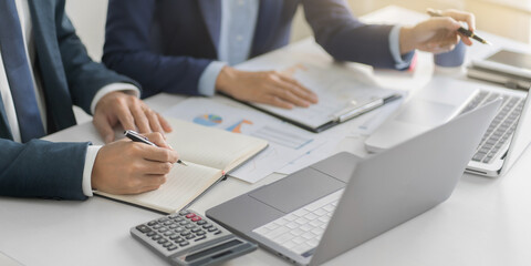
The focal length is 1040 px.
The direct distance between the clipboard located at column 333, row 118 and the notebook page located at column 175, row 188 works out to 0.3 meters.
Tip to tip, the financial report document located at column 324, row 85 measures about 0.3 meters.
